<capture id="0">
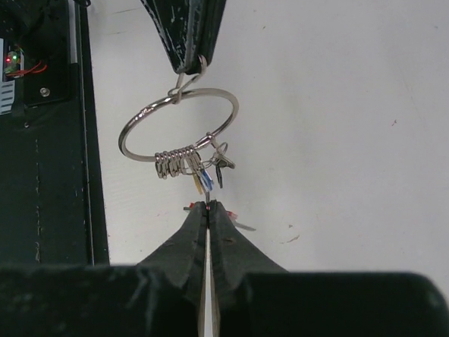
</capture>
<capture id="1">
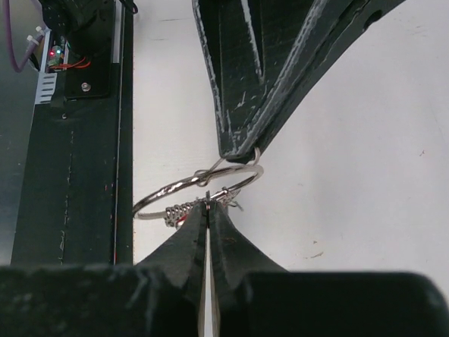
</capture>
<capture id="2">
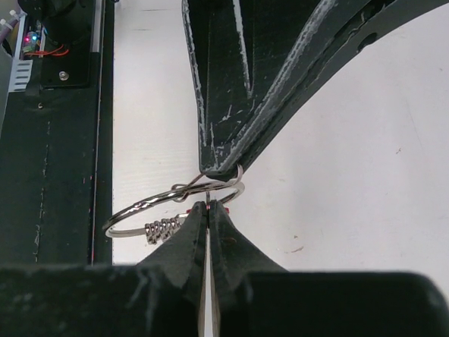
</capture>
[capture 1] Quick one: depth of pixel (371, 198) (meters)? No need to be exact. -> 0.44
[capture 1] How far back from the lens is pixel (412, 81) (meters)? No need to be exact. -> 0.51
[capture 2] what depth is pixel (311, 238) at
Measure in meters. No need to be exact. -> 0.43
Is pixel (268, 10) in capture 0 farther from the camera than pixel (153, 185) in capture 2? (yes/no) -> yes
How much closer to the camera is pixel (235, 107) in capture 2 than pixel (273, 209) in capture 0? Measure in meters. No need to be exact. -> 0.29
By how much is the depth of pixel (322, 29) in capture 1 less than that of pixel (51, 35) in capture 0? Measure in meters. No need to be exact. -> 0.35
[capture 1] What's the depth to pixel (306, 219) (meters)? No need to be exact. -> 0.43
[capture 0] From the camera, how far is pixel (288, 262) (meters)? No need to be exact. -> 0.40
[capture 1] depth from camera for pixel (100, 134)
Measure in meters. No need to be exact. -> 0.47
